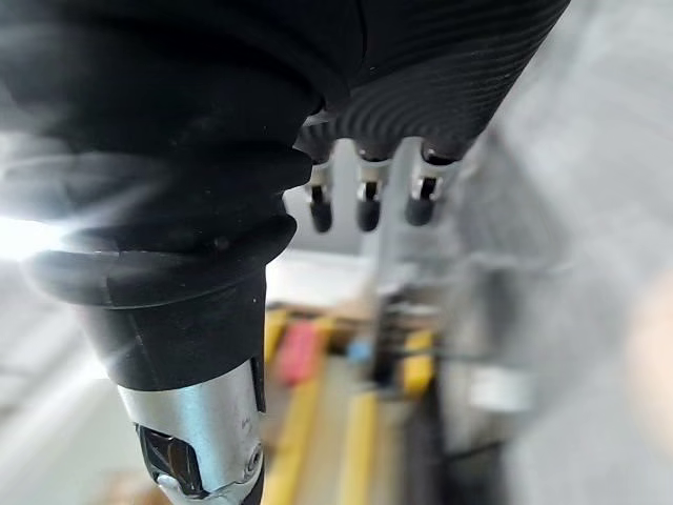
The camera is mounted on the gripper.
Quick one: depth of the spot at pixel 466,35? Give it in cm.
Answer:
6.3
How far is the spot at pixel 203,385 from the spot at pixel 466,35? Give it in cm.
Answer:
9.4
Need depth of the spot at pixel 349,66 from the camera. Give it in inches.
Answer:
2.4
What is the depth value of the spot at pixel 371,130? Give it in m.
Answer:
0.102
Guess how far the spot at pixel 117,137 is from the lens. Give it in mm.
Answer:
45
